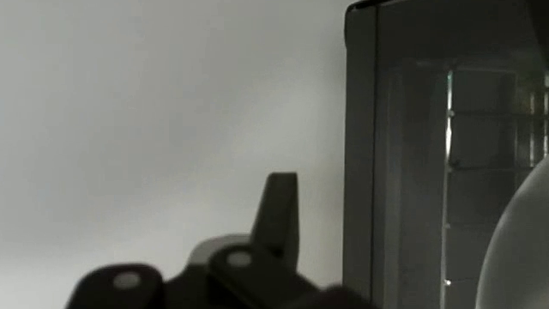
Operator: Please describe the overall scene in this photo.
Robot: The view is dim and nearly colourless, with a plain, pale surface filling much of the left side. On the right is a dark-framed structure with thin, grid-like lines inside it, and a smooth, pale, curved object is partly visible at the right edge. Dark, blurred gripper parts extend into the view from the bottom.
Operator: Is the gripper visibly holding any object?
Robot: No object can be clearly seen in the grasp of the gripper.
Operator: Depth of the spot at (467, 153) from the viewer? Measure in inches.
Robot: ~10.4 in
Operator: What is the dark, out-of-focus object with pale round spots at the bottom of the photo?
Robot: It appears to be part of the gripper that carries the camera.
